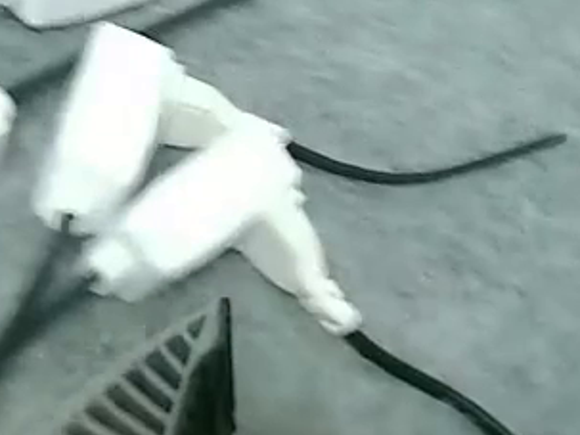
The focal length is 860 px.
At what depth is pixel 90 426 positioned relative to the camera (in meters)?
0.097

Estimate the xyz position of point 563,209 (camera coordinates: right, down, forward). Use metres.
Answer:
(0.096, -0.003, 0.299)

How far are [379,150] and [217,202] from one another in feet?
0.306

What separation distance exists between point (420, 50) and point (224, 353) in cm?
22.9

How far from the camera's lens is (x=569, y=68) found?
0.357 metres

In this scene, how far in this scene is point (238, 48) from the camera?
0.281 meters

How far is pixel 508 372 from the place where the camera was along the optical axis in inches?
9.67

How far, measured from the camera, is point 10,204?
214mm

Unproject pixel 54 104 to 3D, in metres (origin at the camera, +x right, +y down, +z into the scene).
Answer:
(-0.064, -0.031, 0.238)

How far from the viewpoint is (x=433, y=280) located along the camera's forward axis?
0.836 feet

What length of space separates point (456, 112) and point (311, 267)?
11.4 centimetres

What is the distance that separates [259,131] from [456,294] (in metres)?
0.082

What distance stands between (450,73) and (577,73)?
0.231 feet

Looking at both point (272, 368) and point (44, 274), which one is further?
point (272, 368)

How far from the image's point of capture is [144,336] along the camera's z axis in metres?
0.206

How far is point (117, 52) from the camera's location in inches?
8.50

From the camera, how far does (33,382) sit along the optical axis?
0.190m

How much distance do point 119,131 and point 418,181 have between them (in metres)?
0.110

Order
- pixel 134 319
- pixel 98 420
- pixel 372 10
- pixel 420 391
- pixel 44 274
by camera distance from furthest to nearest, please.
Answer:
pixel 372 10 → pixel 420 391 → pixel 134 319 → pixel 44 274 → pixel 98 420

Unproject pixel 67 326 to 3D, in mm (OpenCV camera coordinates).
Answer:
(-50, 25, 200)

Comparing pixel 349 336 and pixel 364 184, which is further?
pixel 364 184

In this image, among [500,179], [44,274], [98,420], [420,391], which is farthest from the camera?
[500,179]

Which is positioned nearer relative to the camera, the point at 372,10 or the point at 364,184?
the point at 364,184
